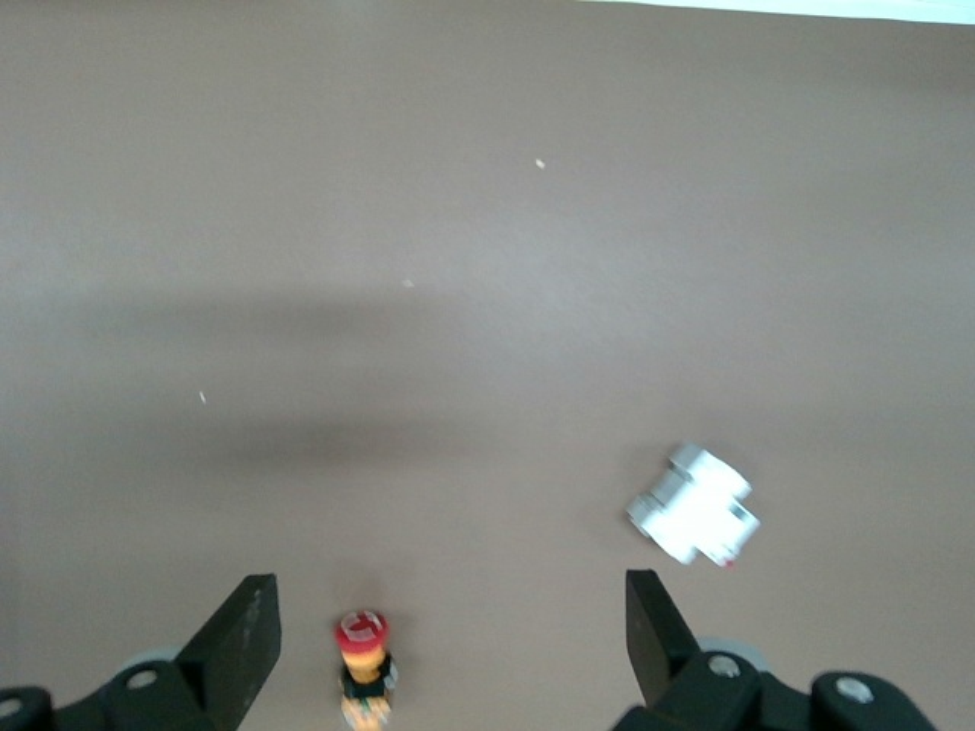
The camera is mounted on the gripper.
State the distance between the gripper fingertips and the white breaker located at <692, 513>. 306 mm
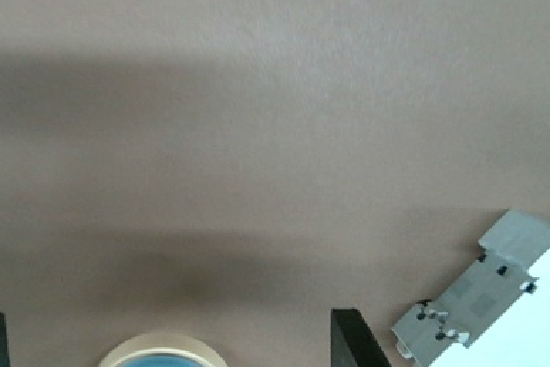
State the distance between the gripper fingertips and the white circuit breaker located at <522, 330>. 130 mm
